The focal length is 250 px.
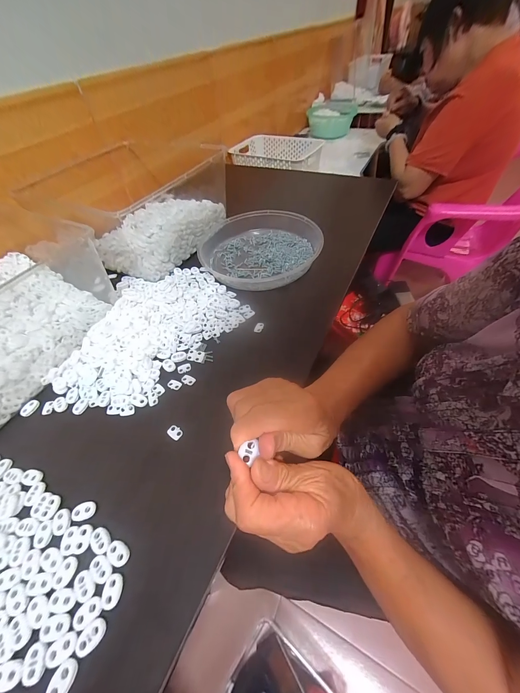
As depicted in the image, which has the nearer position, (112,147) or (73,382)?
(73,382)

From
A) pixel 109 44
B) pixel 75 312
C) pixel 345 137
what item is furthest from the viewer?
pixel 345 137

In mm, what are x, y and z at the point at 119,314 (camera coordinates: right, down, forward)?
(-220, -50, 394)

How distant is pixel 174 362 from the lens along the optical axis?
14.26 inches

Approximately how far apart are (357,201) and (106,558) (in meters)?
0.876

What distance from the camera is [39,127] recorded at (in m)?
0.484

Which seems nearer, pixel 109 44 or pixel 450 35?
pixel 450 35

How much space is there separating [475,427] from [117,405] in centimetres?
38.1

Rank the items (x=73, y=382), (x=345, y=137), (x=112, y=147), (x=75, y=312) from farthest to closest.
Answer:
(x=345, y=137), (x=112, y=147), (x=75, y=312), (x=73, y=382)

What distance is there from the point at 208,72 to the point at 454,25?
0.718 meters

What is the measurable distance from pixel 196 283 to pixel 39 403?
0.292 m

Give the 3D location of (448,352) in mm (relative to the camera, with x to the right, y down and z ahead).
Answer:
(200, 7, 267)

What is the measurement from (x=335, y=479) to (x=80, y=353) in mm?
374

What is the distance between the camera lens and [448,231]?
0.911 meters

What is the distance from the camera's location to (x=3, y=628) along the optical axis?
0.208 meters

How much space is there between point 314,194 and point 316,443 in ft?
2.439

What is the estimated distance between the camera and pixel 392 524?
0.967ft

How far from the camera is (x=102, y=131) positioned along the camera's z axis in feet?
1.896

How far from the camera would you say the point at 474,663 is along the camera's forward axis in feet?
0.610

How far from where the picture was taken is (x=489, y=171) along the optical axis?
827 mm

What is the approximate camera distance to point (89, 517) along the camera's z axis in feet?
0.829

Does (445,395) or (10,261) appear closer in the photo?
(445,395)

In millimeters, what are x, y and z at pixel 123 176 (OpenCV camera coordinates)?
(-341, -426, 628)
